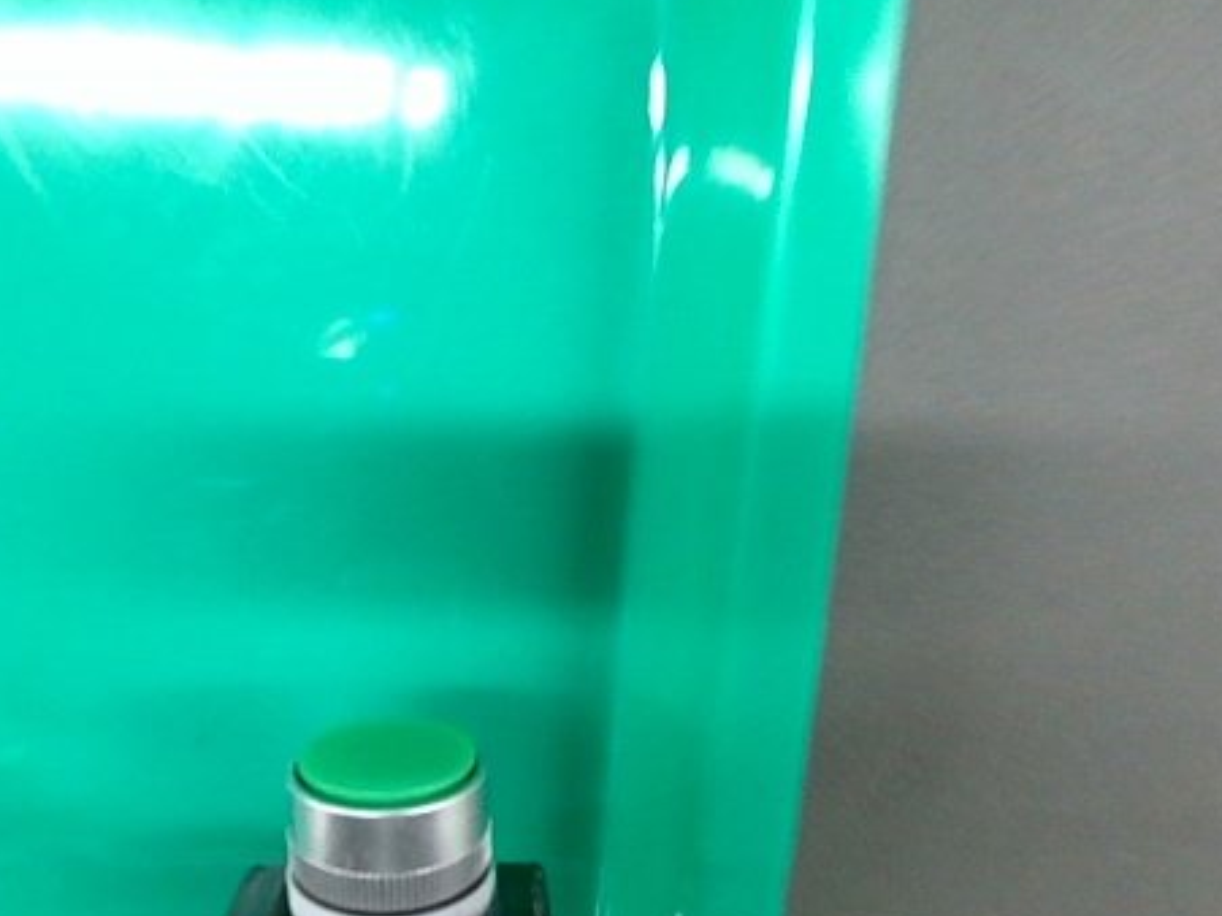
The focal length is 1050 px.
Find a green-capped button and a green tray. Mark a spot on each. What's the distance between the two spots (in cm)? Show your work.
Green-capped button: pixel (367, 765), depth ~ 13.5 cm
Green tray: pixel (169, 345), depth ~ 16.9 cm
Gap across the image ~ 7.1 cm
Depth gap = 16.9 - 13.5 = 3.4 cm
Straight-line distance = sqrt(gap across the image**2 + depth gap**2) = sqrt(7.1**2 + 3.4**2) = 7.9 cm
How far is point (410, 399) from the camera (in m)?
0.173
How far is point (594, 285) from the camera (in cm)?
16.9
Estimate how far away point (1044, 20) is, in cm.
16.1
